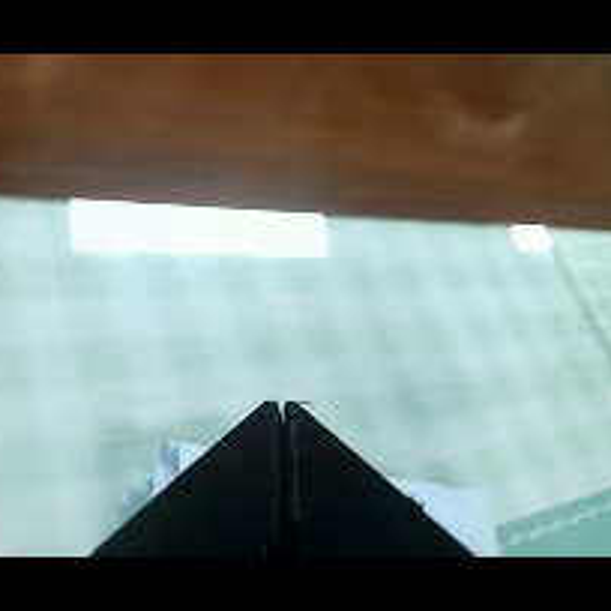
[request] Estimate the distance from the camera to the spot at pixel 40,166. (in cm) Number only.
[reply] 62.4
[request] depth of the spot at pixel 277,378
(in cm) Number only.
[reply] 65.1
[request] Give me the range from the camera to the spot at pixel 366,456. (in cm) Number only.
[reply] 66.4
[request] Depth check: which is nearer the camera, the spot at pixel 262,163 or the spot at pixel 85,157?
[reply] spot at pixel 85,157
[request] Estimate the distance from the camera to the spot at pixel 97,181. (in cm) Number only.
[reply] 64.9
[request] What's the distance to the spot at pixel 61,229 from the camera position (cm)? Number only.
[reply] 60.5
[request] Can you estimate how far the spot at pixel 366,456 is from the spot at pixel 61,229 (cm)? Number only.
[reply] 33.8
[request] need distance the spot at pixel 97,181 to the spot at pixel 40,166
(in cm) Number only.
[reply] 5.0
